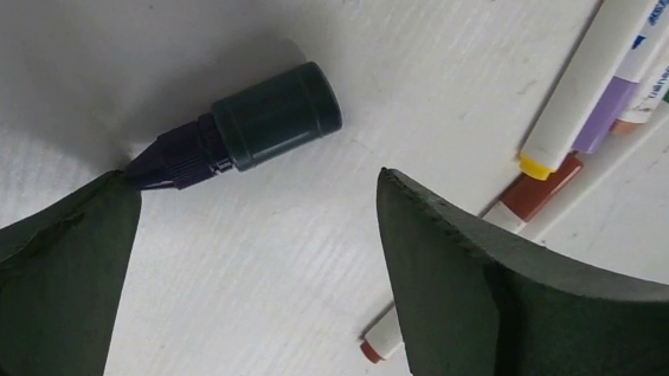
The fingertips would draw level with the purple cap after a forward move of thirty-four millimetres.
The horizontal offset in the image from the tool tip to the purple cap is one hundred twenty-one millimetres to the right.
